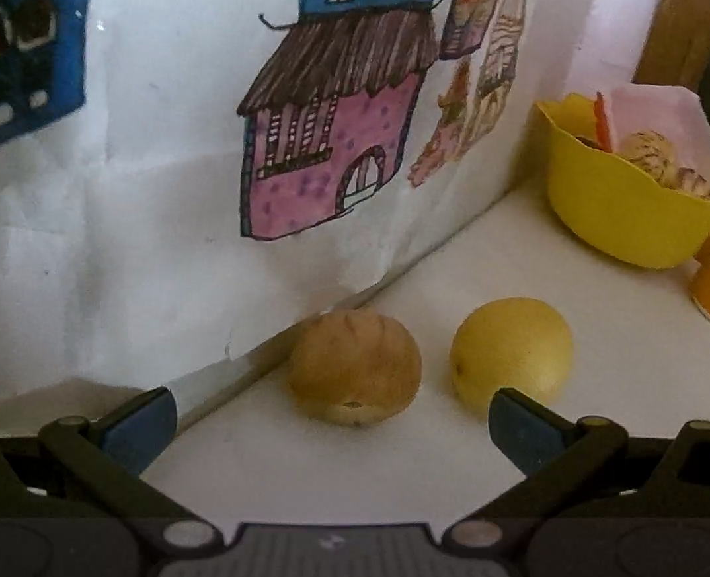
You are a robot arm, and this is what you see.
Determine whether the round yellow lemon-like fruit at (511,357) is located at a distance greater than 11 inches from the camera.
Answer:
No.
Which one is closer to the lens, the spot at (610,345) or the spot at (320,31), in this image?
Answer:
The spot at (320,31).
Which one's further back, the round tan-brown fruit at (355,377) or the white table at (627,344)?
Answer:
The white table.
How far is the spot at (450,57) from me, looking through this camera in inches?
Answer:
~6.4 inches.
Based on this photo, what's the distance between the round yellow lemon-like fruit at (511,357) and the spot at (482,446) in inches?
Answer:
~1.7 inches.
Along the viewing direction, how far away is the spot at (482,446) in inches?
Answer:
~8.1 inches.
Could you check if the spot at (233,24) is closer to the camera than 2 inches?
Answer:
No.
